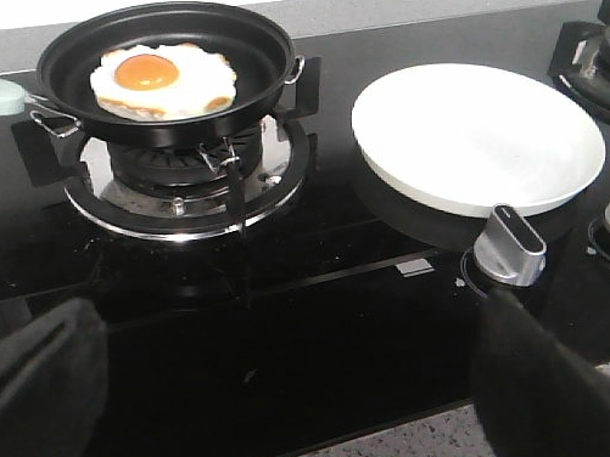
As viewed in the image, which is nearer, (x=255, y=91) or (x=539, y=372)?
(x=539, y=372)

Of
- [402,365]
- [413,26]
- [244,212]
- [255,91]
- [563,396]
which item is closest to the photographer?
[563,396]

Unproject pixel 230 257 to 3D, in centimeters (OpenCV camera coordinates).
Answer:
(-4.7, 1.8, 37.6)

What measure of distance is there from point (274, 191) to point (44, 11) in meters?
0.367

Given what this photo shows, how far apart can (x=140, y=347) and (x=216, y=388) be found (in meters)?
0.050

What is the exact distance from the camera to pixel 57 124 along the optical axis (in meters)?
0.381

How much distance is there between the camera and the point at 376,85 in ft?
1.583

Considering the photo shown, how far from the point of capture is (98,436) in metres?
0.291

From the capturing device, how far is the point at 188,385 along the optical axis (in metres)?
0.311

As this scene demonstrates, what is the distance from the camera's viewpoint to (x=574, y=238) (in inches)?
15.42

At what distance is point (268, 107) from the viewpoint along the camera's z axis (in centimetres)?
37.0

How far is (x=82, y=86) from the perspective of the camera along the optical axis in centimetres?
40.1

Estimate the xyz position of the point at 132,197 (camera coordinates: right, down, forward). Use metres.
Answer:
(-0.115, -0.021, 0.399)

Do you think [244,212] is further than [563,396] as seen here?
Yes

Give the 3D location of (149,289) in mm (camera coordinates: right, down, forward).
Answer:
(-92, 36, 356)

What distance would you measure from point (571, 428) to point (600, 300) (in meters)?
0.310

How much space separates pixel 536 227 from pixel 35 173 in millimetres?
332

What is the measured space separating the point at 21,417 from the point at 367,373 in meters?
0.254

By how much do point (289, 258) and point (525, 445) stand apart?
29.1 cm

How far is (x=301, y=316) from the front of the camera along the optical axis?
13.54 inches

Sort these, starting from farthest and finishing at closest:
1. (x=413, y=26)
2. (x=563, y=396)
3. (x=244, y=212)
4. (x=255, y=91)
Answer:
(x=413, y=26)
(x=255, y=91)
(x=244, y=212)
(x=563, y=396)

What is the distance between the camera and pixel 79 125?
0.354 meters

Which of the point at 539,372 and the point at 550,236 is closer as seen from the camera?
the point at 539,372
